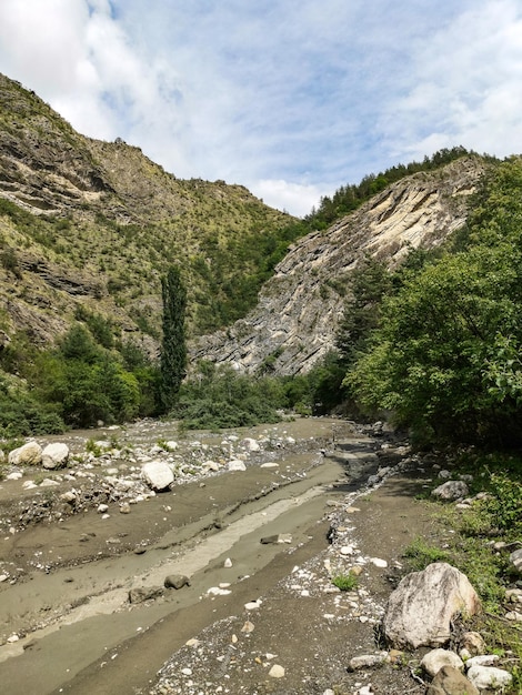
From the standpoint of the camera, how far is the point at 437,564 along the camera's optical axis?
562 centimetres

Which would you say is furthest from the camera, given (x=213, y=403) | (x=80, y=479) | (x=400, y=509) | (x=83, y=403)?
(x=213, y=403)

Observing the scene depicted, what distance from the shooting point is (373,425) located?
32156 millimetres

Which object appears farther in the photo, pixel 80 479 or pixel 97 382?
pixel 97 382

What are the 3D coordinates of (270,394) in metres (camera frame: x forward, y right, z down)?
(44.06, 1.00, 5.00)

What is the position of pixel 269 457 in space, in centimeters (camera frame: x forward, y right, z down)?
(2070, 41, 550)

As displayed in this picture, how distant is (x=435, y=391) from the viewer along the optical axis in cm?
1302

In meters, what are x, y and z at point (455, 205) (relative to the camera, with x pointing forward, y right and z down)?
(56.34, 26.42, -19.19)

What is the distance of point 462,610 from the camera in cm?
505

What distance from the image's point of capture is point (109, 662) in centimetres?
583

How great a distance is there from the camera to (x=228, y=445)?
69.5ft

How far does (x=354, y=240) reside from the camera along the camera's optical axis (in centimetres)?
6419

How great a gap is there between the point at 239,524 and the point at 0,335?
28.5 metres

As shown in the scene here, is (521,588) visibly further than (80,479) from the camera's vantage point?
No

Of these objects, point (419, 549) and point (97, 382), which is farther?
point (97, 382)

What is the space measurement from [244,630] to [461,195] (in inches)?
2469

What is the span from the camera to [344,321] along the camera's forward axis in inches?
1709

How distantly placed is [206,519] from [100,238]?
67146mm

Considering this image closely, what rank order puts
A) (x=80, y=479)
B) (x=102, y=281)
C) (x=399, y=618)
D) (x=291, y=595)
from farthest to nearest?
(x=102, y=281), (x=80, y=479), (x=291, y=595), (x=399, y=618)

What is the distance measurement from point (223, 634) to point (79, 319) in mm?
50076

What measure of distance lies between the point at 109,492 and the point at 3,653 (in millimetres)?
5960

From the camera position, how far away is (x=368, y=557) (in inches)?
311

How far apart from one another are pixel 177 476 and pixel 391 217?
5697 centimetres
